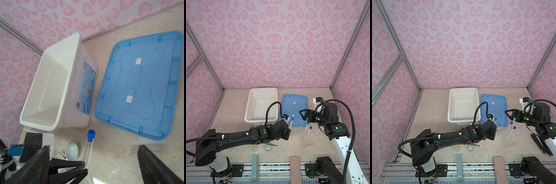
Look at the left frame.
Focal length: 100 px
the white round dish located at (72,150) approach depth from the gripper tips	0.203m
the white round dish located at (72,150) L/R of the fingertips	left
